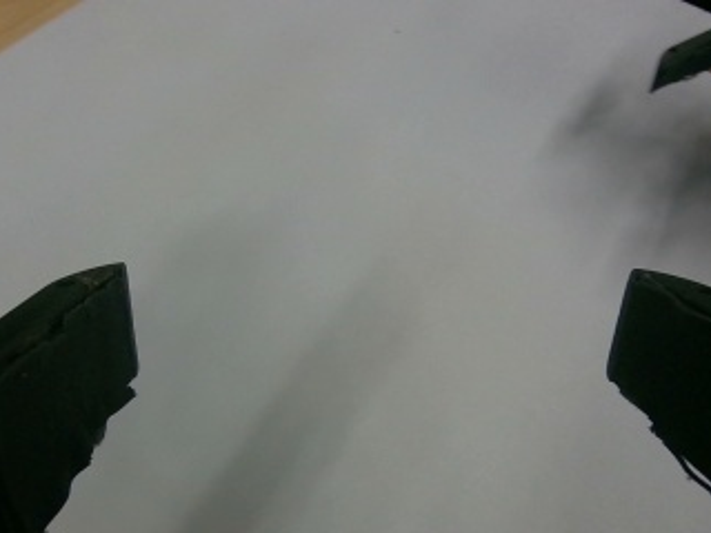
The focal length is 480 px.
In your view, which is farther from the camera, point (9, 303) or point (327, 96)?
point (327, 96)

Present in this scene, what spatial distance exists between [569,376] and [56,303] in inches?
9.65

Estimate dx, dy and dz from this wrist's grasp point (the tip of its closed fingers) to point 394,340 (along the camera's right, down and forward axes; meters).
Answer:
(0.017, 0.030, 0.132)

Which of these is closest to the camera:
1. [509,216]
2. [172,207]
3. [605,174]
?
[172,207]

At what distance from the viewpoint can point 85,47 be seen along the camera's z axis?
0.984 ft

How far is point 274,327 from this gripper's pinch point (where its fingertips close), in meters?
0.134

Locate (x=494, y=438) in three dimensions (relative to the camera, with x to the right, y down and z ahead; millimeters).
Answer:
(66, 82, 233)

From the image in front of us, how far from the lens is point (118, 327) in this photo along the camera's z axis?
0.079 meters

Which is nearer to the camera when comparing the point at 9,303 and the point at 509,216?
the point at 9,303

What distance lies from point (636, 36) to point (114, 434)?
45.5 cm

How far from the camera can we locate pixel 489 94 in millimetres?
338

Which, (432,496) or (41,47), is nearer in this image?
(432,496)

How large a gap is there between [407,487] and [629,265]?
185 mm

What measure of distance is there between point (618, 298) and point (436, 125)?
15.0cm

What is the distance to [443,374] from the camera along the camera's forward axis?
24.2cm

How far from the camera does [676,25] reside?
408 millimetres

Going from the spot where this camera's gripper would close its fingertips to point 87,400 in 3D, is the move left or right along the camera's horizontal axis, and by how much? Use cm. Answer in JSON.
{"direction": "left", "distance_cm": 4.3}

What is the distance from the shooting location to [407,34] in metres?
0.354

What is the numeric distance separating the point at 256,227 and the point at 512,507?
0.185 m

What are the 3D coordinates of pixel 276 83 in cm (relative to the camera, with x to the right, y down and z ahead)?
(-5.2, -12.0, 31.2)

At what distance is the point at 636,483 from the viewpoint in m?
0.235

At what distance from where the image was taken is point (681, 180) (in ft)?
1.078

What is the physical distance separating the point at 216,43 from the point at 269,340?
21.3 cm

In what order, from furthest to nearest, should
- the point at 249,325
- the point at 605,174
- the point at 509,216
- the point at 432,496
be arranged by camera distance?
the point at 605,174 → the point at 509,216 → the point at 249,325 → the point at 432,496

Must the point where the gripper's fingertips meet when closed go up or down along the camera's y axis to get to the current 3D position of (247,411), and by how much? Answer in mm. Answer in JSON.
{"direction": "down", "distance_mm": 59}

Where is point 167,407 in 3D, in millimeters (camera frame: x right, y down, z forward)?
(-85, 64, 213)

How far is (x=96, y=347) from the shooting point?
73 mm
